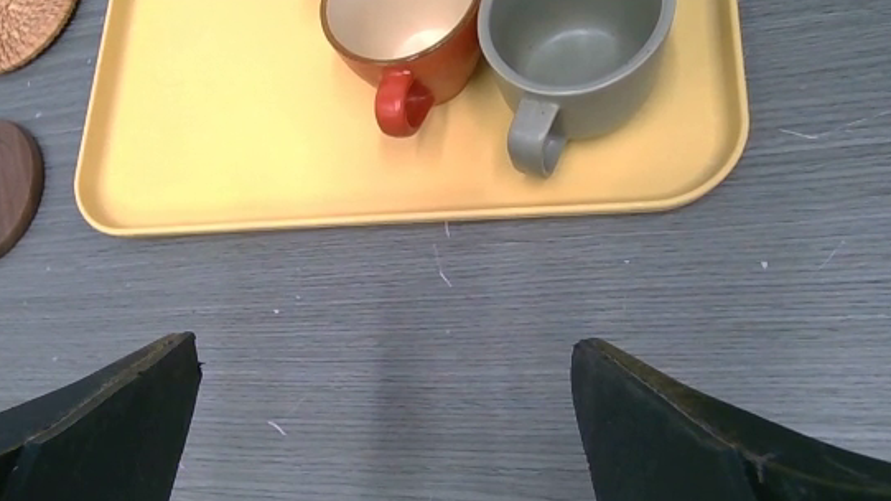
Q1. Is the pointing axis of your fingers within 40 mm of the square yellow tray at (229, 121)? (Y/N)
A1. N

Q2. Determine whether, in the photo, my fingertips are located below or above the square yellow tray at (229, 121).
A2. Below

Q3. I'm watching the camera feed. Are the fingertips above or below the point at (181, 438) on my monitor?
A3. Above

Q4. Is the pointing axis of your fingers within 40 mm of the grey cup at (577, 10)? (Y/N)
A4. N

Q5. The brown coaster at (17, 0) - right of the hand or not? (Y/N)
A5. N

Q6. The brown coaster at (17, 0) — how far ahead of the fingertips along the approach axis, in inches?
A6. About 11.6 in

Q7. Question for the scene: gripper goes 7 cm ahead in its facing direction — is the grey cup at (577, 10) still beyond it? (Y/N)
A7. Y

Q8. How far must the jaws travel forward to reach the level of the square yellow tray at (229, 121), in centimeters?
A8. About 18.2 cm

